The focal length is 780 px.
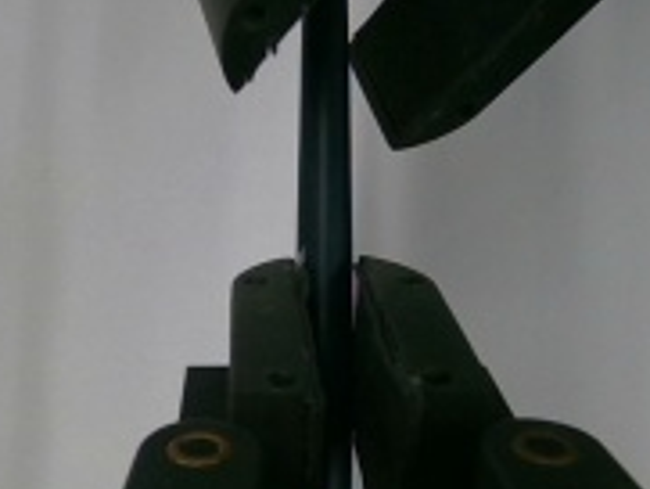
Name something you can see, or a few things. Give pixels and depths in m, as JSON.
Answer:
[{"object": "dark pencil", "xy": [325, 120], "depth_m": 0.095}]

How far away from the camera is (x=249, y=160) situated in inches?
8.48

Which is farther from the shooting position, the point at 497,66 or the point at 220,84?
the point at 220,84

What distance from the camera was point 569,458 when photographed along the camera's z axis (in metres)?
0.070

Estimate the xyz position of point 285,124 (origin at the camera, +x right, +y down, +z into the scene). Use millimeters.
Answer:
(-11, -33, 218)

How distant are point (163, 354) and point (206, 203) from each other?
1.68 inches

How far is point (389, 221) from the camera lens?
0.217 meters

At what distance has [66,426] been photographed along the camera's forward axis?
0.198 meters

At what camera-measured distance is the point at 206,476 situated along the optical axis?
0.217 ft

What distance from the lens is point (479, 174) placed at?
22.2 centimetres

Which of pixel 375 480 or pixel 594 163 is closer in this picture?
pixel 375 480

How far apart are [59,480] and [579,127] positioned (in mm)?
172

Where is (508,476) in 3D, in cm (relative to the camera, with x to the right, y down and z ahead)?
(1.6, 2.0, 6.8)

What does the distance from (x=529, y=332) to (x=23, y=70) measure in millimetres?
157

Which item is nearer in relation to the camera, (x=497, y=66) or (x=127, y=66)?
(x=497, y=66)

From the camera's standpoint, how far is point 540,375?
0.215m

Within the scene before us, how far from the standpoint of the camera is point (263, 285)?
3.79 inches
